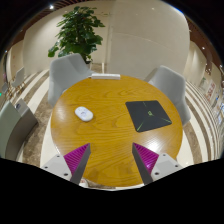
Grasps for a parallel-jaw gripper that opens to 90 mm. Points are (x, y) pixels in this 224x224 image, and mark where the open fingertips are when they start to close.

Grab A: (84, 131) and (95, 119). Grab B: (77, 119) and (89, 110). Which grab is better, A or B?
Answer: B

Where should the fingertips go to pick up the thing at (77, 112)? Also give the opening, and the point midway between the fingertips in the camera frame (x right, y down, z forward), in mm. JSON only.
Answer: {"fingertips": [[77, 119], [93, 114]], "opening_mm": 82, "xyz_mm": [-125, 24, 402]}

